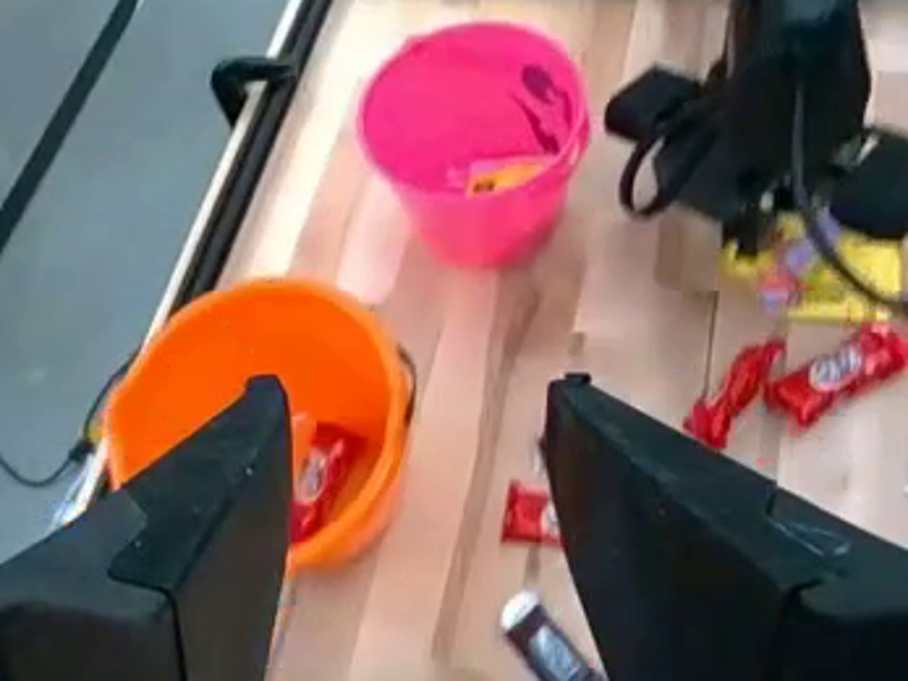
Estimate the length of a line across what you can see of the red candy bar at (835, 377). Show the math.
Real size ≈ 8.5 cm
Edges: (784, 410), (901, 336)
Apparent size = √((901 - 784)² + (410 - 336)²) = 138 px
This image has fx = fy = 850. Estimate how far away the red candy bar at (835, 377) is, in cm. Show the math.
Depth = focal length × real size / apparent size = 850 × 8.5 / 138 = 52.4 cm
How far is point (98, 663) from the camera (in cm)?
4.5
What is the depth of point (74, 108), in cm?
209.3
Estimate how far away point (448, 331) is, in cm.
59.8
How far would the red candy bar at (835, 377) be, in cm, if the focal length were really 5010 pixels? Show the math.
Depth = focal length × real size / apparent size = 5010 × 8.5 / 138 = 308.6 cm
